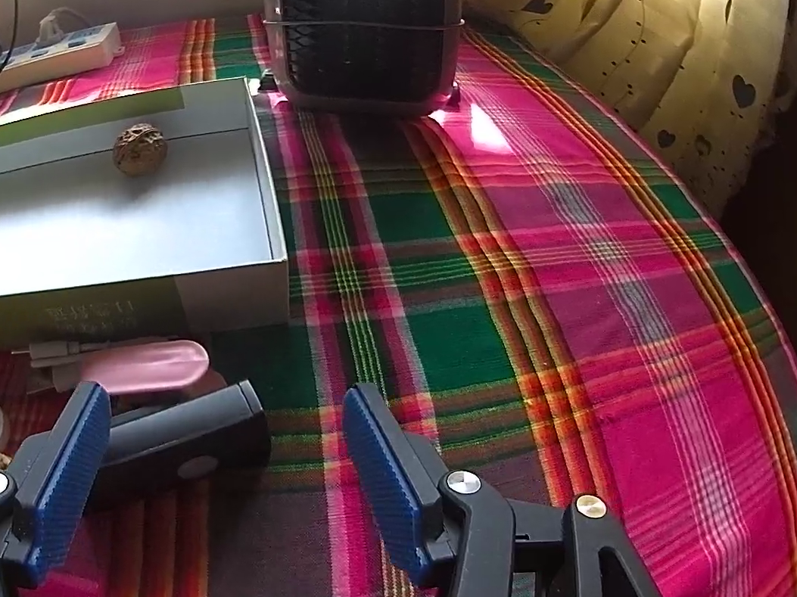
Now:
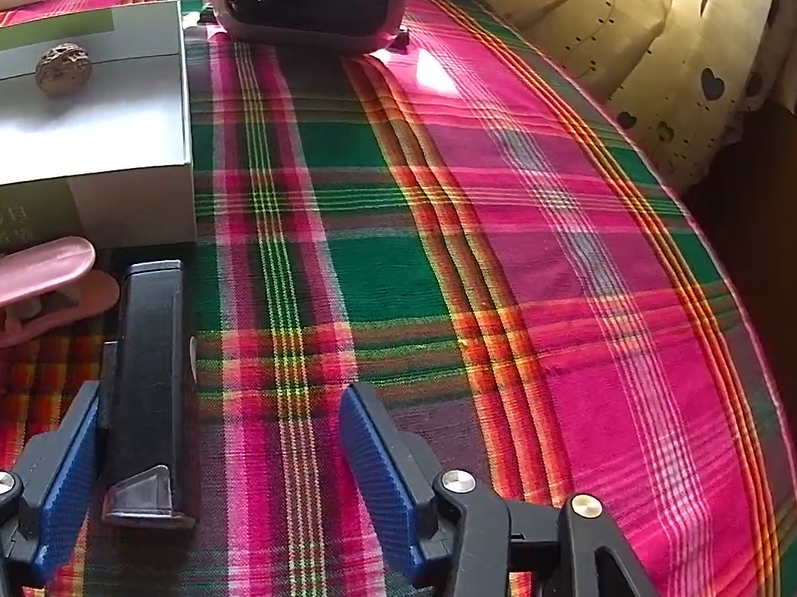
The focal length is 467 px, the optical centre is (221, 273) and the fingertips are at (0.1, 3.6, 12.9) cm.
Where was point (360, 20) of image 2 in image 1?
[416, 86]
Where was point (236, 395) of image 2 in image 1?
[335, 464]
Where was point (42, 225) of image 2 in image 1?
[147, 314]
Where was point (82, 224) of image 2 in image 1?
[186, 314]
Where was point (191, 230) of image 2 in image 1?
[285, 314]
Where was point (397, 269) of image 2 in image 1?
[468, 338]
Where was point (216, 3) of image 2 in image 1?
[277, 72]
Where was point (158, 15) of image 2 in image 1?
[227, 93]
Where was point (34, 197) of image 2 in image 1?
[141, 293]
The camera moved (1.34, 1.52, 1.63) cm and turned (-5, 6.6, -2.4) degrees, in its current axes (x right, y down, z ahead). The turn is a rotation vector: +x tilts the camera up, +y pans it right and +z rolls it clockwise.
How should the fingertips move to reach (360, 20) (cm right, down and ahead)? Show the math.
Match in image 1: (416, 86)
Lens distortion: too large to triangulate
Depth ≈ 22.4 cm
Right of the camera ≈ 7.7 cm
Down from the camera ≈ -14.1 cm
From the fingertips = (right, down, depth) - fingertips = (7.7, -14.1, 22.4) - (0.1, 3.6, 12.9) = (7.6, -17.7, 9.5) cm
If I closed now, would that point be between the fingertips? no
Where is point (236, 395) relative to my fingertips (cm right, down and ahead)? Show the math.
Match in image 1: (335, 464)
Lens distortion: too large to triangulate
Depth ≈ 12.6 cm
Right of the camera = (x - centre x) * depth / focal length = (236 - 221) * 12.6 / 467 = 0.4 cm
Down from the camera = (y - centre y) * depth / focal length = (395 - 273) * 12.6 / 467 = 3.3 cm
From the fingertips = (right, down, depth) - fingertips = (0.4, 3.3, 12.6) - (0.1, 3.6, 12.9) = (0.3, -0.3, -0.3) cm
If I closed now, would that point be between the fingertips? yes
